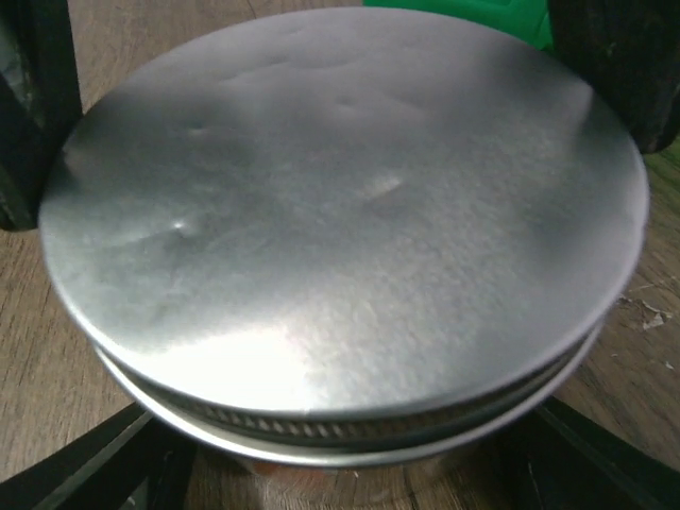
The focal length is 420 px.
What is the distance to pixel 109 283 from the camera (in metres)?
0.045

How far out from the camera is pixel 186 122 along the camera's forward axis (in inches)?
2.38

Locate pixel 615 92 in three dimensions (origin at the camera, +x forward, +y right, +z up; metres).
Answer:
(0.062, 0.042, 0.024)

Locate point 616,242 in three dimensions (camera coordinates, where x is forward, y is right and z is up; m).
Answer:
(0.045, 0.031, 0.001)

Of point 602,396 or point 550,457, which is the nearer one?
point 550,457

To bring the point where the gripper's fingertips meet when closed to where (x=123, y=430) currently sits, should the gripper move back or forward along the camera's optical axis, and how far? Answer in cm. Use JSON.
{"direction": "back", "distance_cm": 2.7}

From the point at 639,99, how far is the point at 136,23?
290mm

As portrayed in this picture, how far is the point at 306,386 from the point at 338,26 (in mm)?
65

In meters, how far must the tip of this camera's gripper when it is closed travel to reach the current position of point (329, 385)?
0.062

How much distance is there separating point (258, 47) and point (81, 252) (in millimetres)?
46

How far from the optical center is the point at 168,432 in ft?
0.272

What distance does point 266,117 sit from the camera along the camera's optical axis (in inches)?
2.36

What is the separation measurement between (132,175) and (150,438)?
4.9 centimetres

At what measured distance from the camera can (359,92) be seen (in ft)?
0.205

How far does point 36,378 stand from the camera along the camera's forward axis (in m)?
0.106

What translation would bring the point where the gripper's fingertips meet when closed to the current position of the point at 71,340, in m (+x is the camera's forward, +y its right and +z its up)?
(0.018, -0.075, 0.011)

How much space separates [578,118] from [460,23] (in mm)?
30

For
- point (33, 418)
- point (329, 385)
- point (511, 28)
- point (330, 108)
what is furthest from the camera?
point (511, 28)

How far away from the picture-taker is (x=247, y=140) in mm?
57

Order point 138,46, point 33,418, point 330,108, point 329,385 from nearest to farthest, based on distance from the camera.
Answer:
point 329,385, point 330,108, point 33,418, point 138,46

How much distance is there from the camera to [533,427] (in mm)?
78

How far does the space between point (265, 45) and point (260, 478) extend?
3.45 inches

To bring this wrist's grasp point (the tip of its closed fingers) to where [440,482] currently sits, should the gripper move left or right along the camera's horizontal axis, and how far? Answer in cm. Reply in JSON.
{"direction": "right", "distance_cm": 2.1}

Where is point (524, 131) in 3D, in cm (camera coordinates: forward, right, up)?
(5.6, 2.5, 1.7)

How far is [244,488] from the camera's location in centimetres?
8.9

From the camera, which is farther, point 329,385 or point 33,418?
point 33,418

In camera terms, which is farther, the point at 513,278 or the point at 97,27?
the point at 97,27
